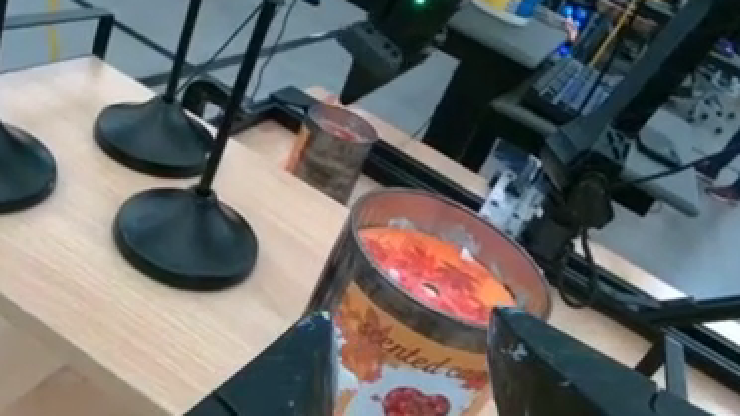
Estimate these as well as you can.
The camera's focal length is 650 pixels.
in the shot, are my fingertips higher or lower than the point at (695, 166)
The fingertips are lower in the shot.
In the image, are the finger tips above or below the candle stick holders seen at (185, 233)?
In the image, the finger tips are below the candle stick holders seen at (185, 233).
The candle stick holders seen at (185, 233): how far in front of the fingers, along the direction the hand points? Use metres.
0.176 metres.
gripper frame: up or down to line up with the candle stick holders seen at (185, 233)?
Move down.
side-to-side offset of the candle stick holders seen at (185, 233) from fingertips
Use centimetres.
8.4 centimetres to the left or so.
